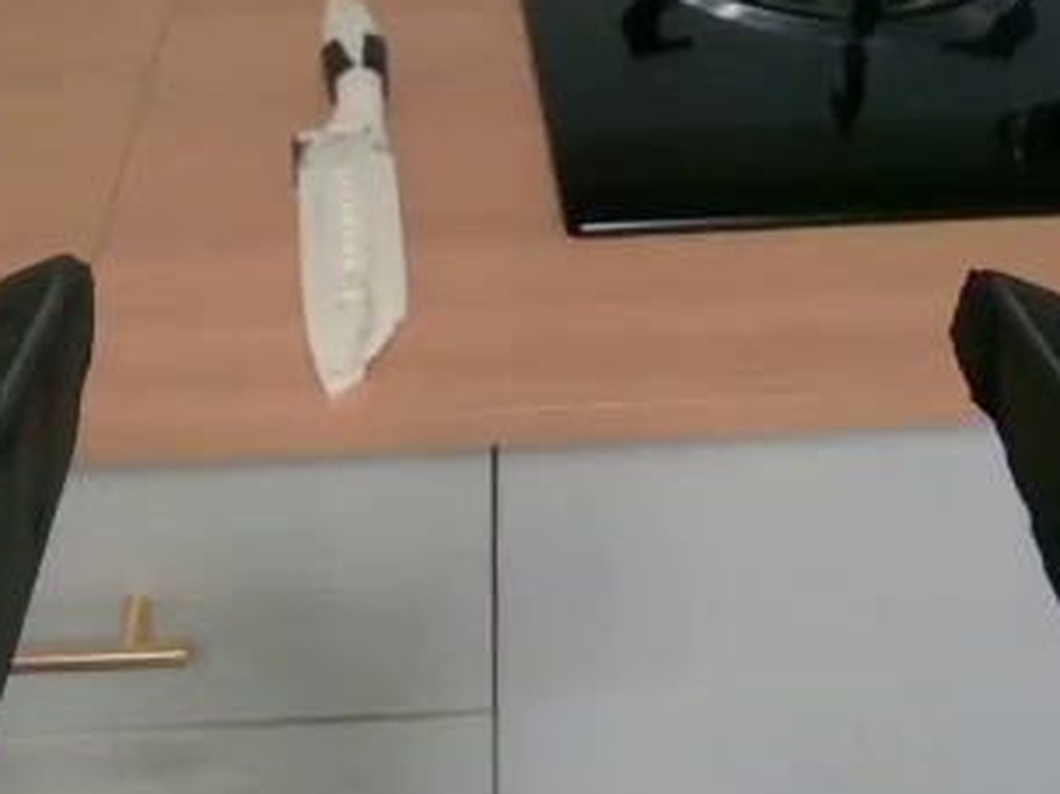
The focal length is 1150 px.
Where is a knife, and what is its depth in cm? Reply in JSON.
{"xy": [341, 155], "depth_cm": 49.0}
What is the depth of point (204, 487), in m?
0.44
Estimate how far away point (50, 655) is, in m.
0.50
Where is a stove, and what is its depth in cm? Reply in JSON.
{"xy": [900, 26], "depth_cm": 58.7}
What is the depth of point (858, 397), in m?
0.42
